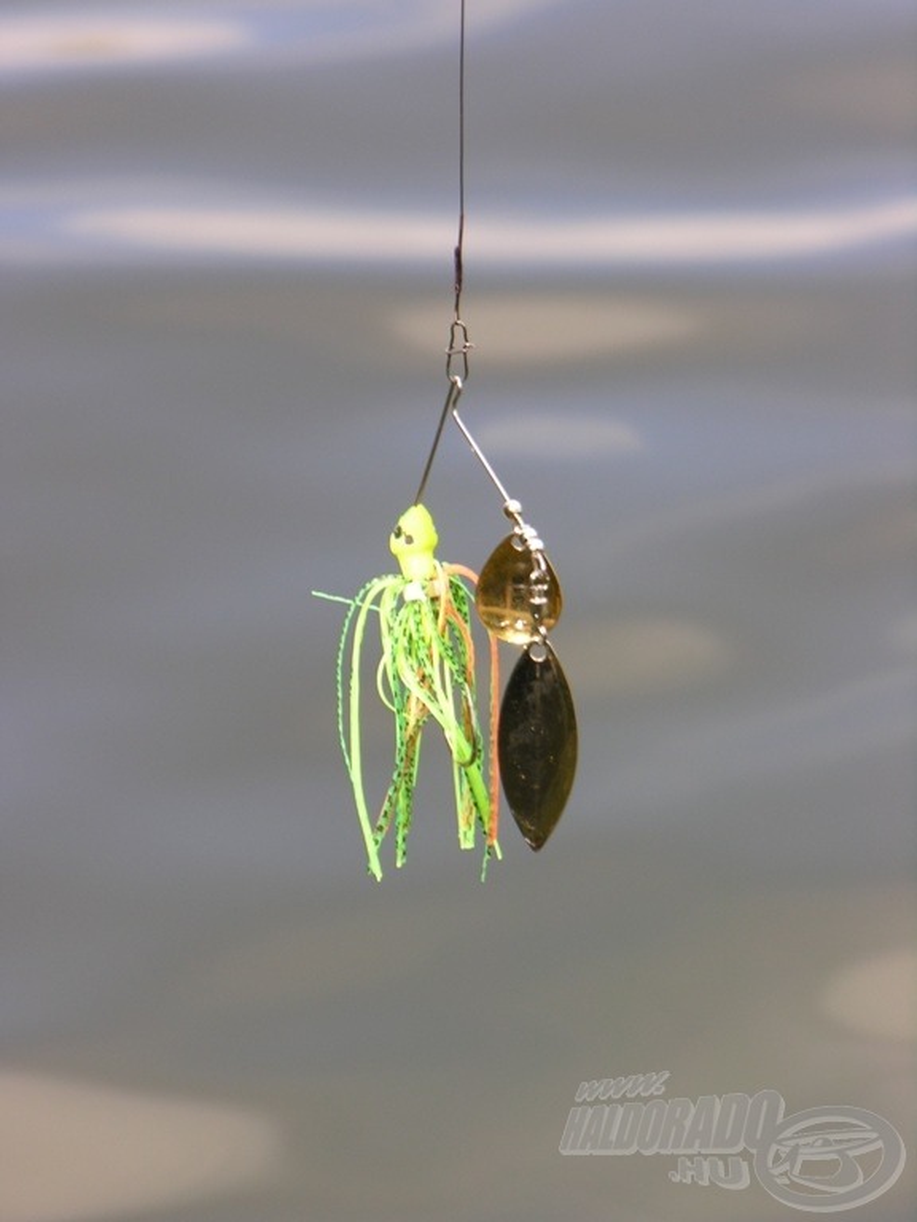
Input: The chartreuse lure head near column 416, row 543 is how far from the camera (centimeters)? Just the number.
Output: 53.3
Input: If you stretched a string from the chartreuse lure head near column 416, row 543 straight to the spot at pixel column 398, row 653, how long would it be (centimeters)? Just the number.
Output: 2.5
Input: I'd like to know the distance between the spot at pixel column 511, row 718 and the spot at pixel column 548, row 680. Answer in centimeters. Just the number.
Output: 1.1
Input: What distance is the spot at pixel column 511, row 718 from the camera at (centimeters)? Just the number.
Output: 51.7
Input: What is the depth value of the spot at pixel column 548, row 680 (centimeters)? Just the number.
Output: 51.8
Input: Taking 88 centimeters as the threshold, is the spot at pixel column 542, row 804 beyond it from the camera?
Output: No.
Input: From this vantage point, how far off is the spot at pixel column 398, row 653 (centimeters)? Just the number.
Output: 54.0
